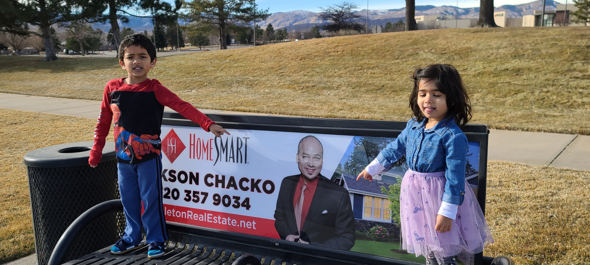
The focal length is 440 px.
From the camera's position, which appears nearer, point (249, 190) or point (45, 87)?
point (249, 190)

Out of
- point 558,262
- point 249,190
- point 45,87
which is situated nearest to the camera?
point 249,190

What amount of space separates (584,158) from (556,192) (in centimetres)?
188

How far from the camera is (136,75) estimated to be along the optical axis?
2555mm

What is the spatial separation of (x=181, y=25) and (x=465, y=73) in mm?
45051

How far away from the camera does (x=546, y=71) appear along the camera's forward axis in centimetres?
1392

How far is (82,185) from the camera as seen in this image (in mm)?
2789

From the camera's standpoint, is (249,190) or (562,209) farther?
(562,209)

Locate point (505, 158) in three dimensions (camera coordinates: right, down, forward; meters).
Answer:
(2.85, 0.35, 5.97)

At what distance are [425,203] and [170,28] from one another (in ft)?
224

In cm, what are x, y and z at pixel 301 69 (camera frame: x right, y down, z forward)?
(26, -257, 1791)

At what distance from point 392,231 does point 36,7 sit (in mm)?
31992

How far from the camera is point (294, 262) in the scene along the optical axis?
2.40m

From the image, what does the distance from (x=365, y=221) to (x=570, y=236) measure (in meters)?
2.18

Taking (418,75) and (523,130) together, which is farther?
(523,130)

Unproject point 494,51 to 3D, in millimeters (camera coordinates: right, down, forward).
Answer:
(7563, -3067, 16766)

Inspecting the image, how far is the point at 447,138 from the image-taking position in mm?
1971

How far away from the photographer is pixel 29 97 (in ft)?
48.8

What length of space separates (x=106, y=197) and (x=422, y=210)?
2.03 metres

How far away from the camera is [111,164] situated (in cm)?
289

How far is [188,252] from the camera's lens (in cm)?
263

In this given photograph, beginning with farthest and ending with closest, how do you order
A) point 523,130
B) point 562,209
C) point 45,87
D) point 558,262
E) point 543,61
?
point 45,87
point 543,61
point 523,130
point 562,209
point 558,262

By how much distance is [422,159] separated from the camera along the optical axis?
6.73 feet
